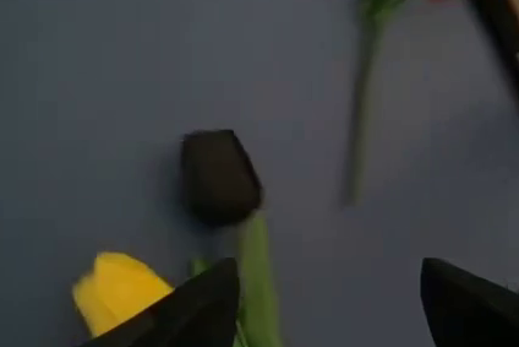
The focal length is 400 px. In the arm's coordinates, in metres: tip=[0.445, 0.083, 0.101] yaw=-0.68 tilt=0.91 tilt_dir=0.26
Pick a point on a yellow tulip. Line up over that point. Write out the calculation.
Yellow tulip: at (120, 293)
Where the gripper would land: (192, 304)
Offset right in the picture ≈ -0.037 m
Offset up in the picture ≈ 0.000 m
Picture right, in the arm's axes = (cos(yaw), sin(yaw)) = (cos(-0.68), sin(-0.68)) = (0.778, -0.629)
Picture up, in the arm's axes = (-sin(yaw), cos(yaw)) = (0.629, 0.778)
Move = offset right × picture right + offset up × picture up = -0.037 × (0.778, -0.629) + 0.000 × (0.629, 0.778) = (-0.029, 0.023) m
Goal = tip + move = (0.445, 0.083) + (-0.029, 0.023) = (0.416, 0.106) m
Length of the move = √((-0.029)² + 0.023²) = 0.037 m
Lined up to begin with (within 0.02 m)? 0.037 ≥ 0.02, so no
